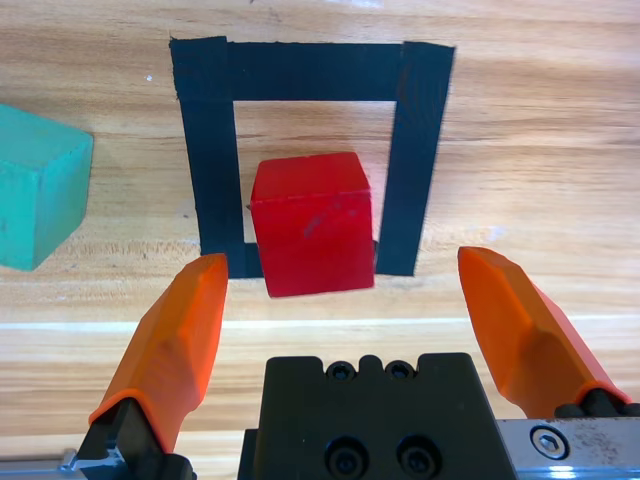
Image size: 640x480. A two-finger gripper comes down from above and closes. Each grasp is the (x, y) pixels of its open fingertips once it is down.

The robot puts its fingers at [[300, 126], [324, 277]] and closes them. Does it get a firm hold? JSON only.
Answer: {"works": true}

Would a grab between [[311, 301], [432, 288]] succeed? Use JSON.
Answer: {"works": false, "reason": "misses"}

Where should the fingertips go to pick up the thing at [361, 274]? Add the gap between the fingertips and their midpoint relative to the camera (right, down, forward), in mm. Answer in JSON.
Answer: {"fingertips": [[237, 218], [389, 201]], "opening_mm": 62, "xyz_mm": [-2, -13, 160]}

